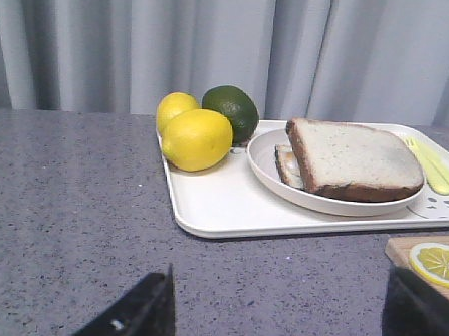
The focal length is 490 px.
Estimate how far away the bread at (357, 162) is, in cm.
51.7
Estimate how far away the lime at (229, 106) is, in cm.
57.3
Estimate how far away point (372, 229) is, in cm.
46.3
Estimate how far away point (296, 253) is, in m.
0.421
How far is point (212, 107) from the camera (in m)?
0.558
